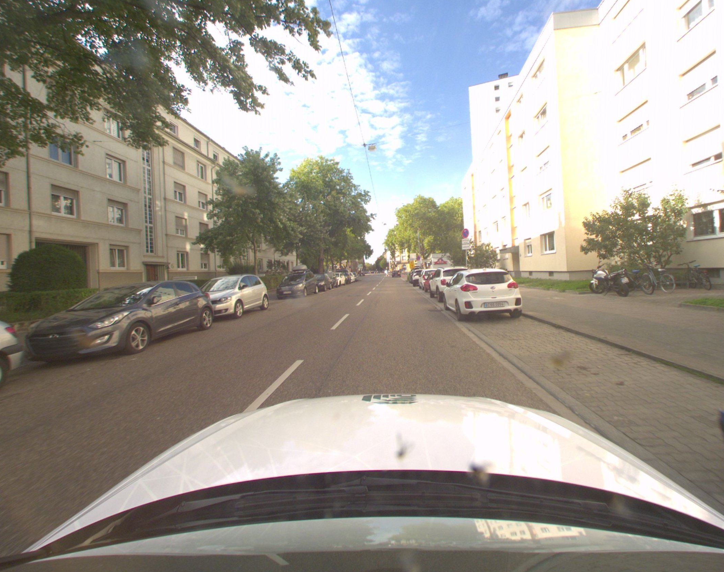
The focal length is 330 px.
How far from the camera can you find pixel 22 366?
5.43m

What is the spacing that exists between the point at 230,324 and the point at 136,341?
345 centimetres

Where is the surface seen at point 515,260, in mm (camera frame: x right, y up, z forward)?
(13960, 2232, 28982)

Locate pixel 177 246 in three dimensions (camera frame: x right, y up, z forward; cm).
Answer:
(-1590, 342, 2985)

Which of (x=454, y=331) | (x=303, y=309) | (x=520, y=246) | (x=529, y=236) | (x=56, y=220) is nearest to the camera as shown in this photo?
(x=454, y=331)

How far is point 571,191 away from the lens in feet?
59.8

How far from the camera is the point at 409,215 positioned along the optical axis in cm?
7070

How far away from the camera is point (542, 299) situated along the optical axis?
12.2 meters

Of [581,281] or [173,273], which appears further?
[173,273]

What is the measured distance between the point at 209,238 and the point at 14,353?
20.8 meters

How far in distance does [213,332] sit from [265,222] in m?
16.4

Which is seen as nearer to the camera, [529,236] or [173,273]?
[529,236]

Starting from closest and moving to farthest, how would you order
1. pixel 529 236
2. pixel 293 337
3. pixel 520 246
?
pixel 293 337 → pixel 529 236 → pixel 520 246

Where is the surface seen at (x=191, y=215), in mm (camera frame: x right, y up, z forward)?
(-15819, 6586, 32044)

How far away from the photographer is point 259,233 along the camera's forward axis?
1076 inches

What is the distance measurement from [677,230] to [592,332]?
9244mm

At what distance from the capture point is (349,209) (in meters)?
44.0

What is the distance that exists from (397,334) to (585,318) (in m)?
4.63

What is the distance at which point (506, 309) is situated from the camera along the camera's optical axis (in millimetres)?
8809

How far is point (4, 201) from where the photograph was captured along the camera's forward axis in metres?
17.3

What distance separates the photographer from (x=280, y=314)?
467 inches

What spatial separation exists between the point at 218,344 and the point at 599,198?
68.2 feet

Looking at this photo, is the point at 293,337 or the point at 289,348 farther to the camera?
the point at 293,337
